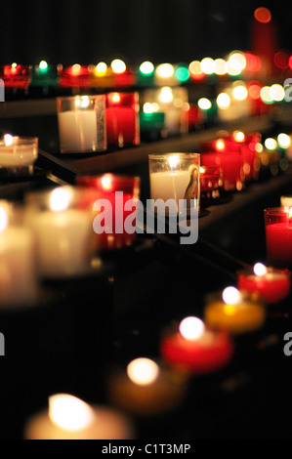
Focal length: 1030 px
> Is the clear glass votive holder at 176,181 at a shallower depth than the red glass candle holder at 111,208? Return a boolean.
False
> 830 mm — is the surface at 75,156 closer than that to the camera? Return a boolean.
False
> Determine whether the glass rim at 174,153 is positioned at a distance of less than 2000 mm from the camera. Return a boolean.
True
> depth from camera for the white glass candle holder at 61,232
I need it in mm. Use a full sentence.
In this image, the depth of the white glass candle holder at 61,232 is roughly 787 mm.
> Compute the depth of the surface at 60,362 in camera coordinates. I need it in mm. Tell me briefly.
The scene depth at the surface at 60,362 is 1104 mm.
